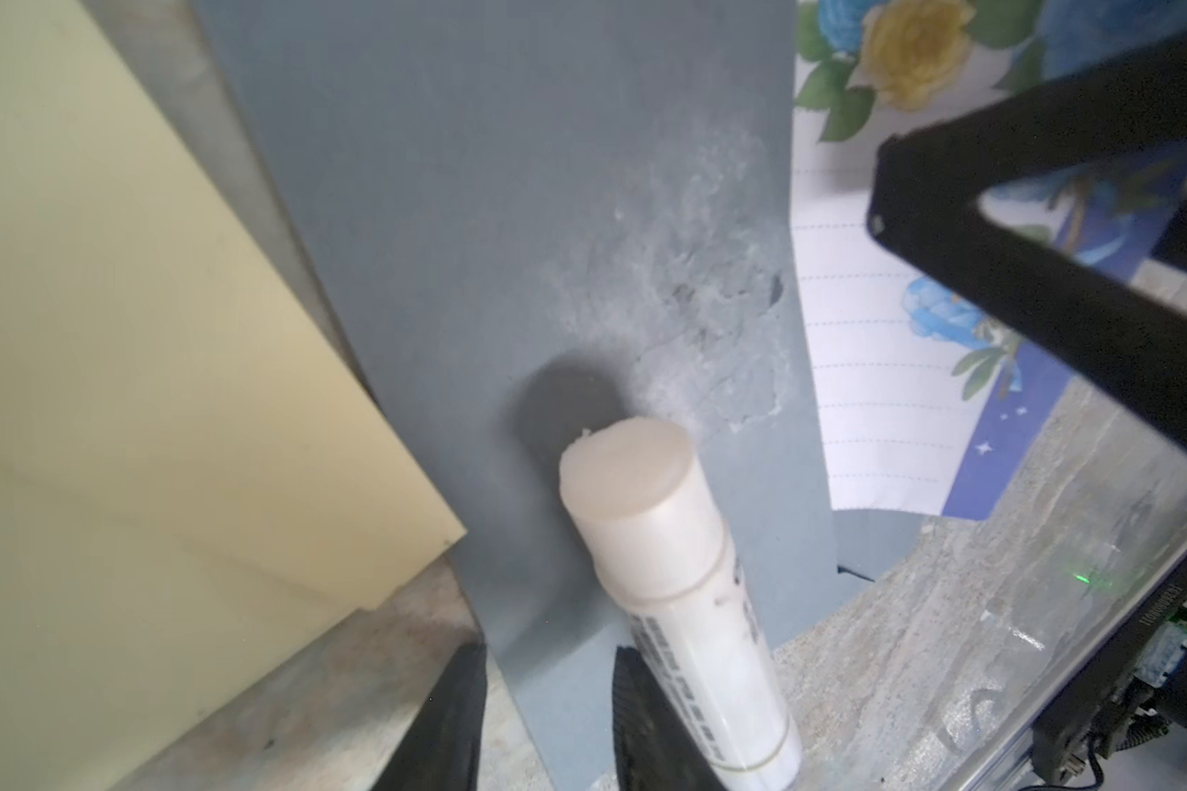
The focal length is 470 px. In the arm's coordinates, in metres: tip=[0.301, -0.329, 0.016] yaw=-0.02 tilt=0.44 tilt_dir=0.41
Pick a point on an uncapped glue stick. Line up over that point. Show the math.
Uncapped glue stick: pixel (673, 590)
Where the gripper would land: (536, 649)
Offset right in the picture ~ 0.013 m
Offset up in the picture ~ 0.026 m
Picture right, in the arm's axes = (cos(yaw), sin(yaw)) = (cos(-0.02), sin(-0.02)) = (1.000, -0.020)
Picture up, in the arm's axes = (-sin(yaw), cos(yaw)) = (0.020, 1.000)
Move = offset right * picture right + offset up * picture up = 0.013 * (1.000, -0.020) + 0.026 * (0.020, 1.000) = (0.014, 0.026) m
Goal = tip + move = (0.301, -0.329) + (0.014, 0.026) = (0.315, -0.303) m
Length of the move = sqrt(0.014**2 + 0.026**2) = 0.030 m
Lined up before moving (within 0.02 m)? 0.030 >= 0.02, so no
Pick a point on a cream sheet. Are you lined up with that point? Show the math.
Cream sheet: pixel (85, 316)
Where the gripper would land: (536, 649)
Offset right in the picture ~ -0.058 m
Offset up in the picture ~ 0.069 m
Picture right, in the arm's axes = (cos(yaw), sin(yaw)) = (cos(-0.02), sin(-0.02)) = (1.000, -0.020)
Picture up, in the arm's axes = (-sin(yaw), cos(yaw)) = (0.020, 1.000)
Move = offset right * picture right + offset up * picture up = -0.058 * (1.000, -0.020) + 0.069 * (0.020, 1.000) = (-0.057, 0.070) m
Goal = tip + move = (0.301, -0.329) + (-0.057, 0.070) = (0.244, -0.259) m
Length of the move = sqrt((-0.057)**2 + 0.070**2) = 0.090 m
Lined up (within 0.02 m)? 0.090 >= 0.02, so no
